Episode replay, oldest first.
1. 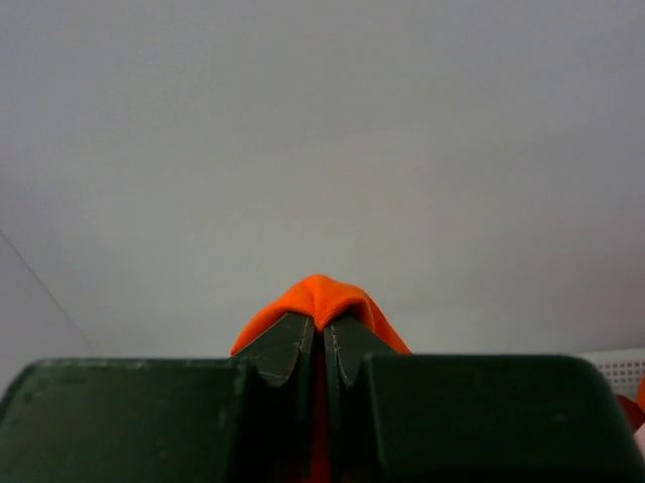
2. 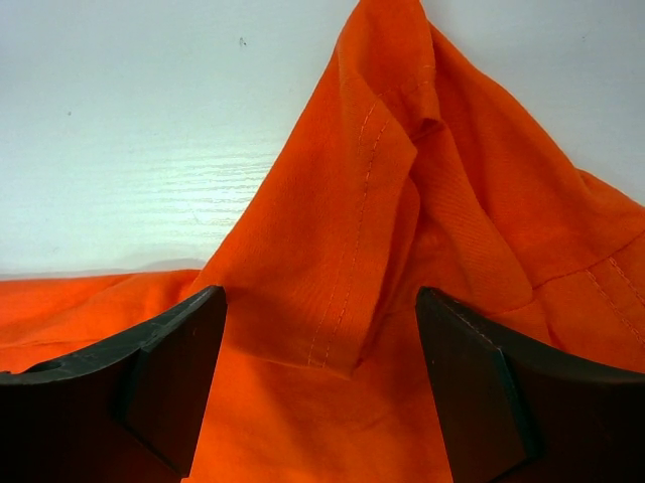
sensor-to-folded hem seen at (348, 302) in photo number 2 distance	6.0 in.
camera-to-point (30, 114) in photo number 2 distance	8.4 in.
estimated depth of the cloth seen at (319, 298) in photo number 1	4.5 in.
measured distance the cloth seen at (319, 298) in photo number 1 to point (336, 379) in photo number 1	1.5 in.
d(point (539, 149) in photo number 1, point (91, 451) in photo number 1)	23.7 in.
